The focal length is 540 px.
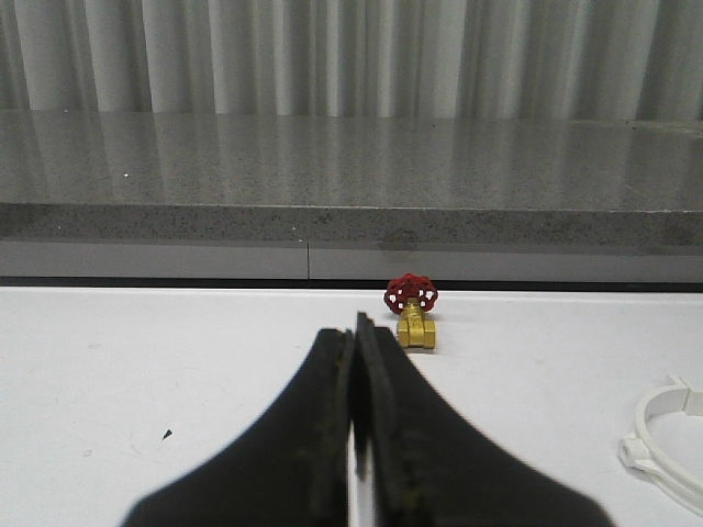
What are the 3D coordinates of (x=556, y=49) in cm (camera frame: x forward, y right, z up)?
(102.0, 38.3, 35.6)

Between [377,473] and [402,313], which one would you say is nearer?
[377,473]

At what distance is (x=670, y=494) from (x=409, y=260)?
12.42 inches

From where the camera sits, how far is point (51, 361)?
0.466 meters

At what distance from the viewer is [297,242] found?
0.577 m

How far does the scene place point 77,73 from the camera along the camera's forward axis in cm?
108.8

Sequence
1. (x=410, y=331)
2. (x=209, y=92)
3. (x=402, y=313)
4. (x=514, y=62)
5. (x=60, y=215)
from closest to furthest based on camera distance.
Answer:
(x=410, y=331) → (x=402, y=313) → (x=60, y=215) → (x=514, y=62) → (x=209, y=92)

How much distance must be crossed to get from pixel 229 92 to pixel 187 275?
0.564m

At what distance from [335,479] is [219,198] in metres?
0.537

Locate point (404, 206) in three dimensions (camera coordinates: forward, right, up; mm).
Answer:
(557, 54, 33)

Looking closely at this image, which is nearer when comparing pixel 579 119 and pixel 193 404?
pixel 193 404

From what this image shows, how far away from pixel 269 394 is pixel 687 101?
1015mm

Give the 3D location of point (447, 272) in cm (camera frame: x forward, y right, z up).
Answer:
(59.2, 10.5, -3.7)

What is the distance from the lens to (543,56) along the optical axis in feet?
3.385

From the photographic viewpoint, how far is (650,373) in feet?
1.469

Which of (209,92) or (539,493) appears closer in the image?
(539,493)

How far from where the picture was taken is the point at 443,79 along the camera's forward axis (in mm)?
1017

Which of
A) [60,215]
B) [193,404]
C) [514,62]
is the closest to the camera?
[193,404]

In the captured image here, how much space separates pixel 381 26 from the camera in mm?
984

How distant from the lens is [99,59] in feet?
3.437

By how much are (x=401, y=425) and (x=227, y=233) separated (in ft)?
1.679

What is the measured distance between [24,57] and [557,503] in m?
1.238

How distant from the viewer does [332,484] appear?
65 millimetres
